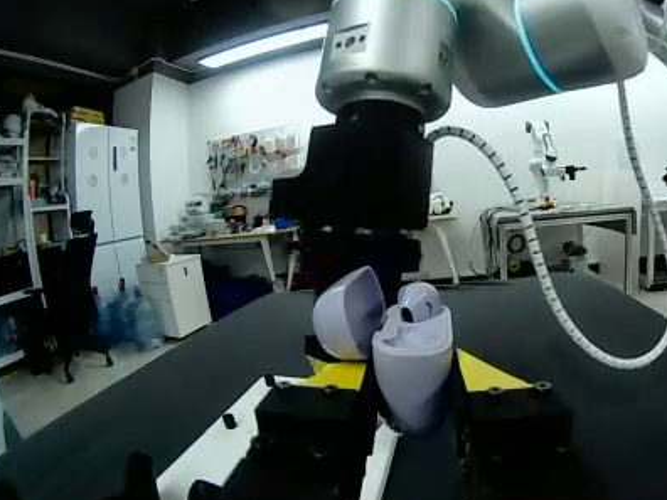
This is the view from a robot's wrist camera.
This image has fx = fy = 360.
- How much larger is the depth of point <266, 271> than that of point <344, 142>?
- Roughly 3.12m
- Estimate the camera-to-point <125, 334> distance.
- Roughly 2.48m
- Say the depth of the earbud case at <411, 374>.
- Roughly 0.10m
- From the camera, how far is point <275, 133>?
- Roughly 3.33m
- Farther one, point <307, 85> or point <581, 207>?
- Point <307, 85>
